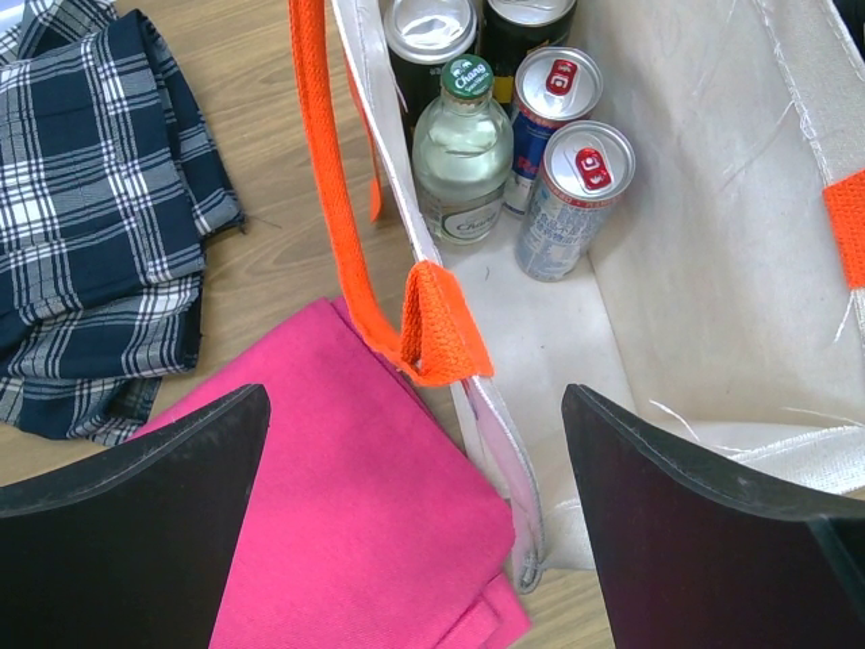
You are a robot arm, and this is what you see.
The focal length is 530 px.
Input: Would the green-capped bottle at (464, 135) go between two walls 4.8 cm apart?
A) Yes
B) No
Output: B) No
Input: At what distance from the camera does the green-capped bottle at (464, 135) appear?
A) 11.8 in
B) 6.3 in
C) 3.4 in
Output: A) 11.8 in
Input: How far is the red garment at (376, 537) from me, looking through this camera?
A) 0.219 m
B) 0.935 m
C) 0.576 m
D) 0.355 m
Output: D) 0.355 m
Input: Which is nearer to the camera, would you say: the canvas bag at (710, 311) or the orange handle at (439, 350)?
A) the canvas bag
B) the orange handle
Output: B) the orange handle
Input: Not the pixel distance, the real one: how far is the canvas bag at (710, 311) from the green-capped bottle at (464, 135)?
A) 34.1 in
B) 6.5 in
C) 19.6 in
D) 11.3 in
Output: B) 6.5 in
